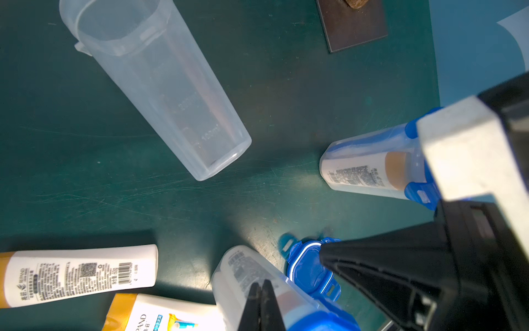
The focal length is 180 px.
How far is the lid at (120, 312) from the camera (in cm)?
15.5
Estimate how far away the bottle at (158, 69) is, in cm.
13.5
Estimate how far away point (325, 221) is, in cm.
29.2
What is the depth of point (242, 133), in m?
0.17
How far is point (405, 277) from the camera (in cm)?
11.0
